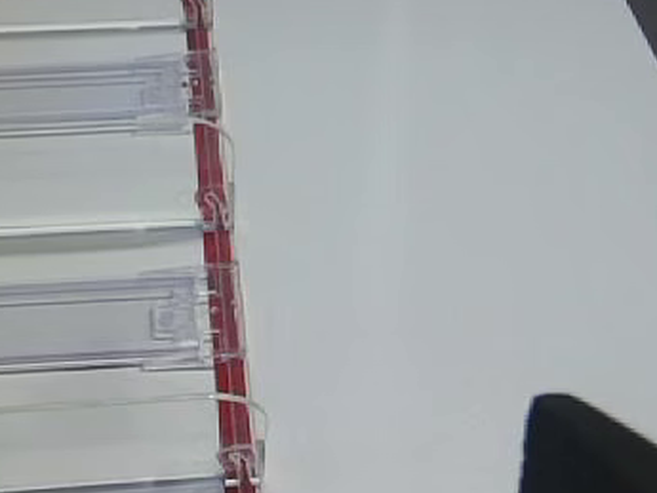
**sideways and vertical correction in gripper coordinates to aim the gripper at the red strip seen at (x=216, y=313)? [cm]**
right by 1.0 centimeters, down by 7.9 centimeters

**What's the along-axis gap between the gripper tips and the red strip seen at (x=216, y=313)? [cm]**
20.2 centimeters

